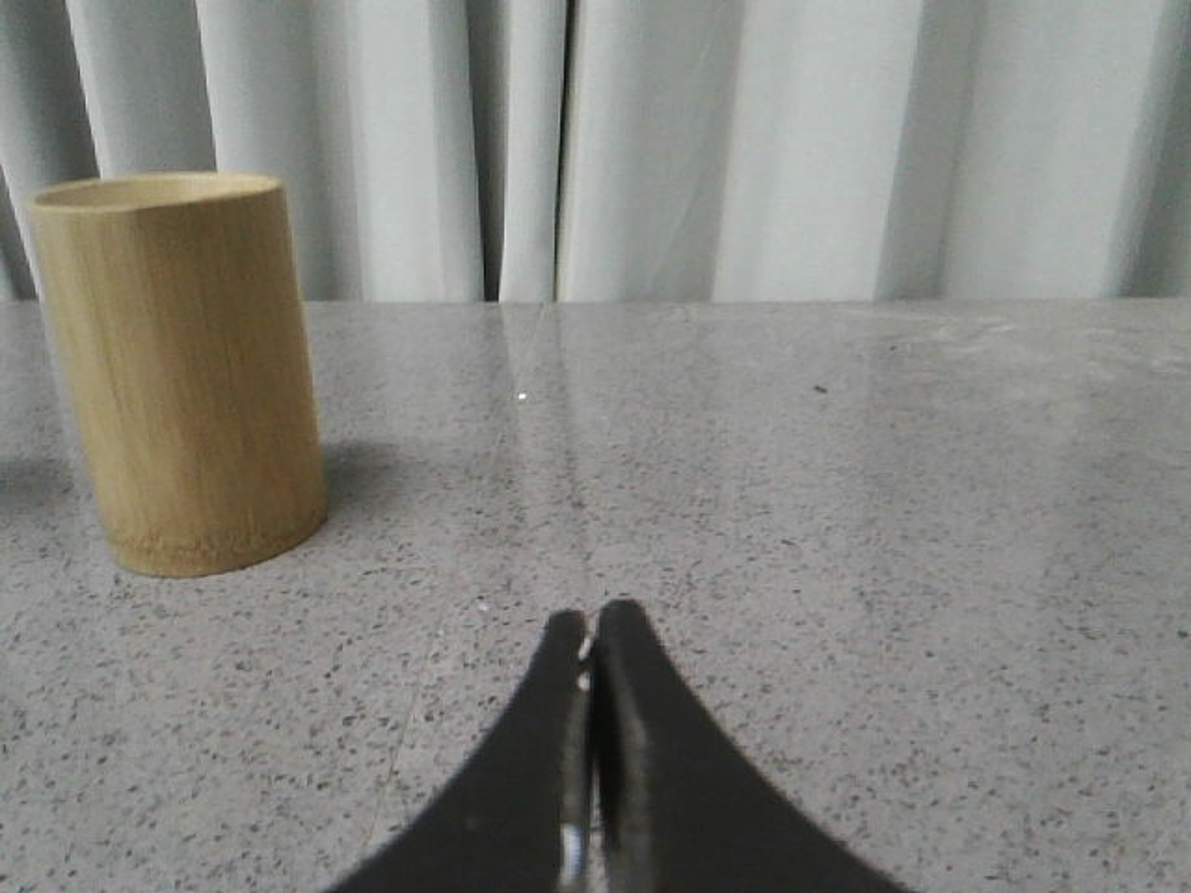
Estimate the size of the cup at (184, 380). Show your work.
Actual size ≈ 14.9 cm
Edge pixels: (153, 175), (213, 571)
Size in pixels = √((213 − 153)² + (571 − 175)²) = 401 px
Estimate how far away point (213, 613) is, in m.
0.304
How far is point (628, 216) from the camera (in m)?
0.660
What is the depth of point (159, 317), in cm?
28.9
